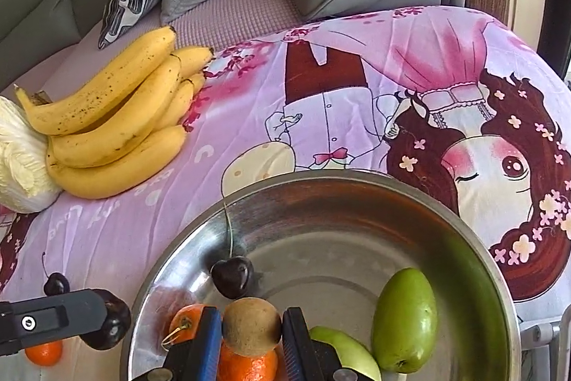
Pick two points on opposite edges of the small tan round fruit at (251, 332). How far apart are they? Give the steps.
Physical size ~ 2.3 cm
Edge pixels: (251, 297), (251, 356)
Apparent size = 356 - 297 = 59 px
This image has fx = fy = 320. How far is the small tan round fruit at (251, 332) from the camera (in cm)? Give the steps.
Depth = focal length * physical size / apparent size = 320 * 2.3 / 59 = 12.5 cm
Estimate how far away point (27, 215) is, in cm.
38.0
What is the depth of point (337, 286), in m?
0.198
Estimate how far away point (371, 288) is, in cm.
18.8
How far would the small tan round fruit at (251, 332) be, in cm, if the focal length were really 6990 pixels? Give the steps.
Depth = focal length * physical size / apparent size = 6990 * 2.3 / 59 = 272.5 cm
